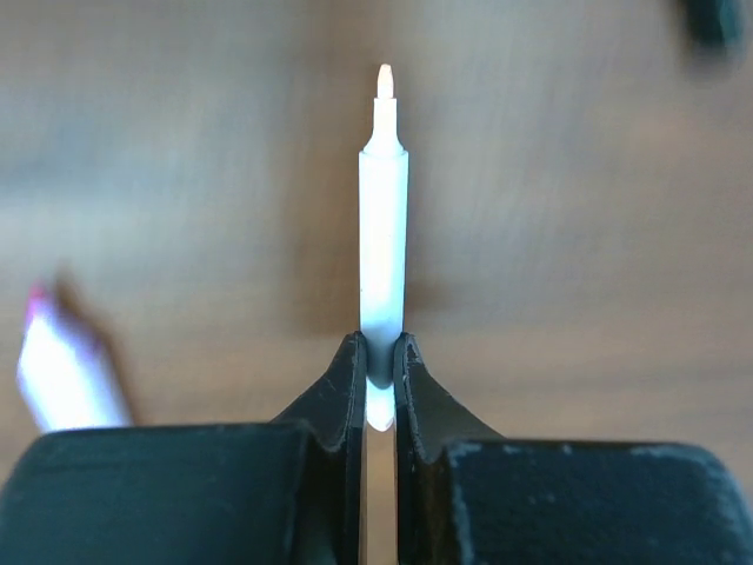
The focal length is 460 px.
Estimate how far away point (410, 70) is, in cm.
11.8
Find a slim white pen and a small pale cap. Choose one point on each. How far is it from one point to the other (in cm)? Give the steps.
Slim white pen: at (382, 159), depth ≈ 11.2 cm
Small pale cap: at (385, 82), depth ≈ 11.1 cm
Offset in the image plane ≈ 1.8 cm
Depth offset = 11.2 − 11.1 = 0.1 cm
Total distance = √(offset in the image plane² + depth offset²) = √(1.8² + 0.1²) = 1.8 cm
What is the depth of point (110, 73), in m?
0.113
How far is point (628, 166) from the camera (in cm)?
13.6
